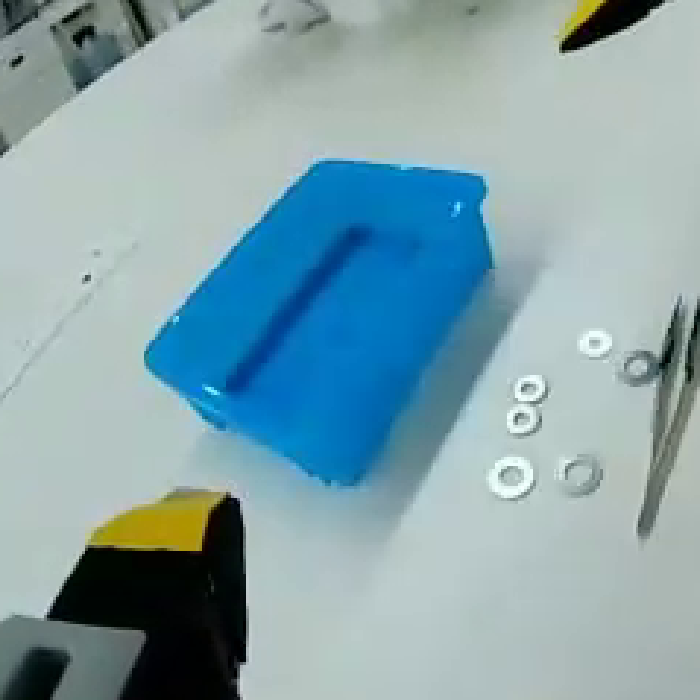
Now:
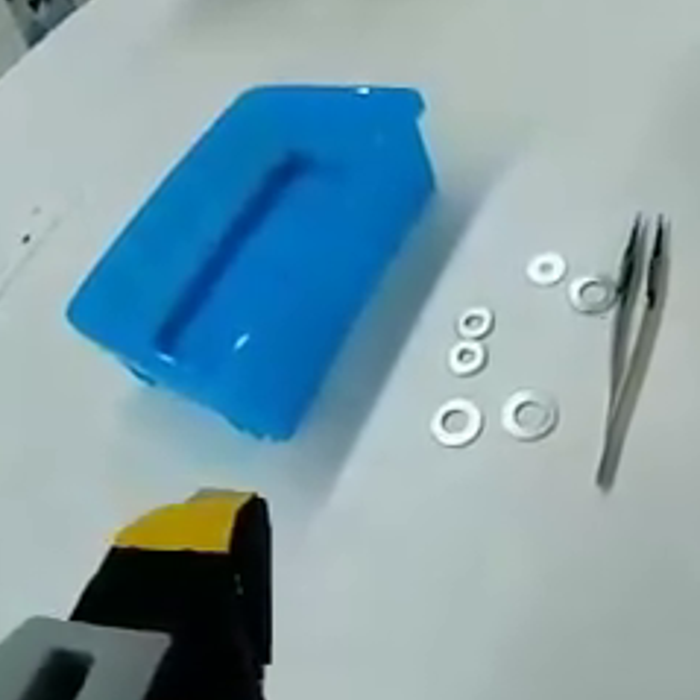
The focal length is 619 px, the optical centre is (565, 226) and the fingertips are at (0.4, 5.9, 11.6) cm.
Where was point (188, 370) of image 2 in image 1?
[260, 417]
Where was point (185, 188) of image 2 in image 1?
[259, 250]
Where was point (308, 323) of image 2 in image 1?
[373, 382]
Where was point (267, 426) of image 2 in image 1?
[336, 473]
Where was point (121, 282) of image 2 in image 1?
[195, 332]
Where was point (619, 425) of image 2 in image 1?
[658, 483]
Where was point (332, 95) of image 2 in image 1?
[398, 173]
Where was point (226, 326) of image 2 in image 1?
[297, 378]
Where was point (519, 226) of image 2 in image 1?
[571, 304]
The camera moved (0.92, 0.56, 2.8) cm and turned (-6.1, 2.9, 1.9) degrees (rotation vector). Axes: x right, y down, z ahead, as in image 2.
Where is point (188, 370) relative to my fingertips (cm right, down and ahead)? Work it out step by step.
Same point in image 1: (260, 417)
Lens distortion: too large to triangulate
Estimated depth ≈ 18.1 cm
Right of the camera ≈ -13.0 cm
Down from the camera ≈ 5.0 cm
Offset = (right, down, depth) − fingertips = (-13.0, 5.0, 18.1) − (0.4, 5.9, 11.6) = (-13.4, -0.9, 6.5) cm
Between the fingers? no
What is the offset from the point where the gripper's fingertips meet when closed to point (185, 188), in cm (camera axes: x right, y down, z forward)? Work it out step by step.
Same point in image 1: (259, 250)
Lens distortion: too large to triangulate
Estimated depth ≈ 27.2 cm
Right of the camera ≈ -19.3 cm
Down from the camera ≈ -1.9 cm
Offset = (right, down, depth) − fingertips = (-19.3, -1.9, 27.2) − (0.4, 5.9, 11.6) = (-19.7, -7.8, 15.6) cm
Between the fingers? no
